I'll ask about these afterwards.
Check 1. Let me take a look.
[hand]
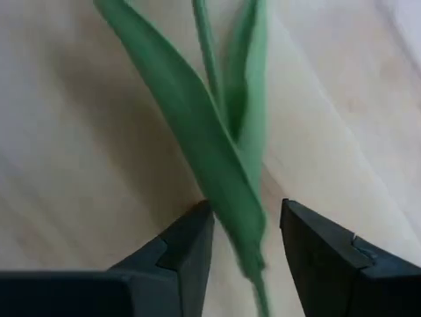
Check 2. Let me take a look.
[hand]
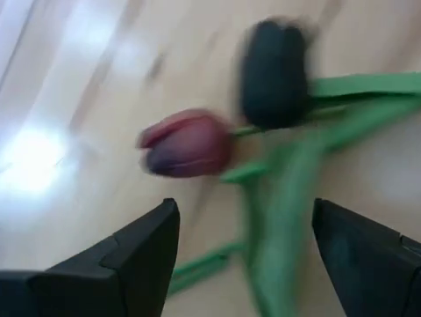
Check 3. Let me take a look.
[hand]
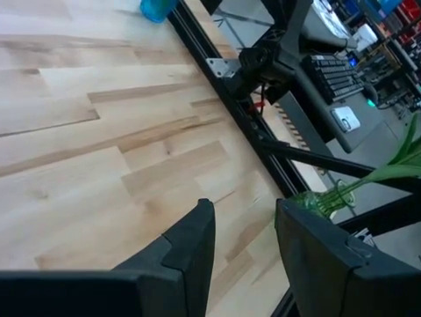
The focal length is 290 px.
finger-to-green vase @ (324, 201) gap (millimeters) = 407
